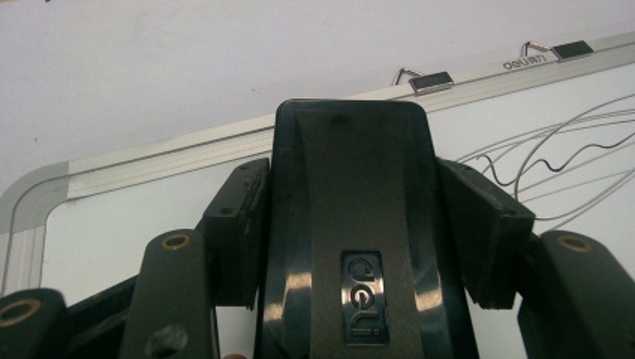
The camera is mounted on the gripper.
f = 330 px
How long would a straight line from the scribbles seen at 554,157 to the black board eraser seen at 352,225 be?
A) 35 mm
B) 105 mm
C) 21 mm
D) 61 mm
B
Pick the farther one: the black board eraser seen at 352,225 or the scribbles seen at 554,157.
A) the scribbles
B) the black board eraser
A
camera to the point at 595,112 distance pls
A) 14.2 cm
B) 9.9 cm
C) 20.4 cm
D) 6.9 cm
A
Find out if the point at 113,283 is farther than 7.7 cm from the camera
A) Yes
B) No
A
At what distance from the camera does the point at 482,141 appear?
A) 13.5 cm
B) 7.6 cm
A
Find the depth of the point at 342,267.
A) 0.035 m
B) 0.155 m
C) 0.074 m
C
